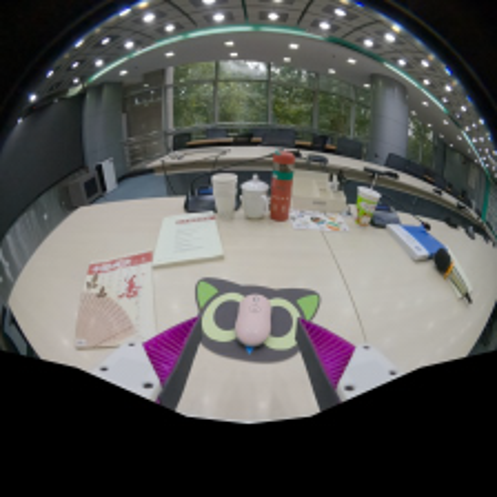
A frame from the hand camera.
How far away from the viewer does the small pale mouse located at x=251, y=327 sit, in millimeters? About 283 mm.
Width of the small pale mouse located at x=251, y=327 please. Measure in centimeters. I'd estimate 5 cm.
